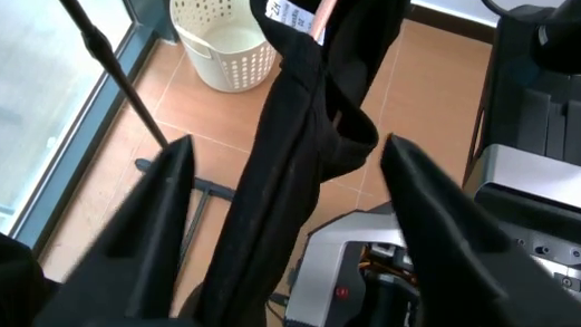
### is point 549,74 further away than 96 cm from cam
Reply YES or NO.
NO.

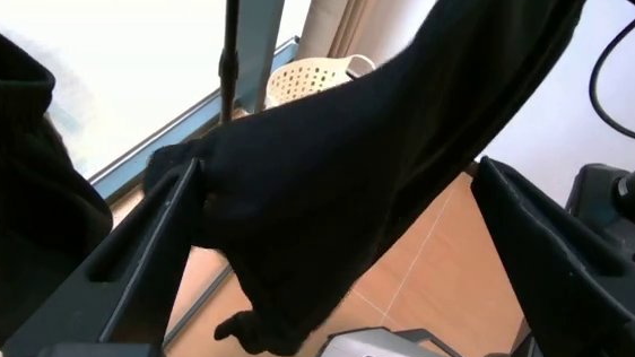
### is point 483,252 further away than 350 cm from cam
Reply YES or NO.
NO.

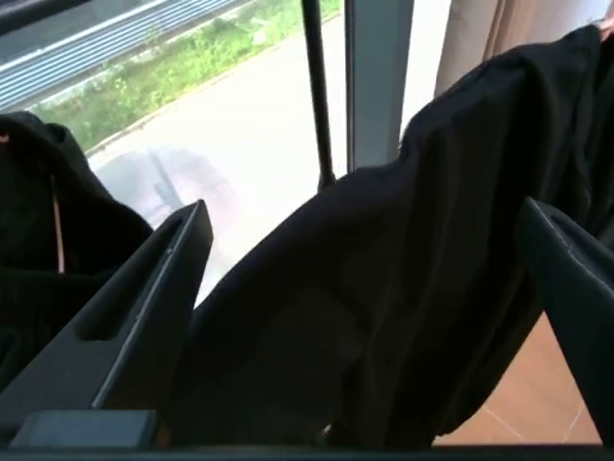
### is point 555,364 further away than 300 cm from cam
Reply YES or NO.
NO.

